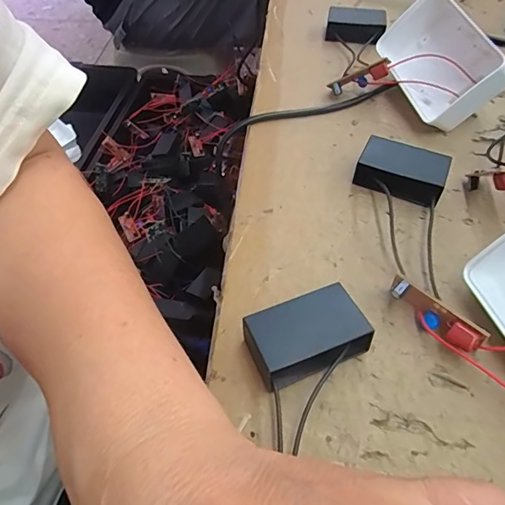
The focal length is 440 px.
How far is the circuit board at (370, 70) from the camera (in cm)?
31.6
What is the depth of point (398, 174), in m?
0.251
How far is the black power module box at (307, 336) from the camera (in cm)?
19.1
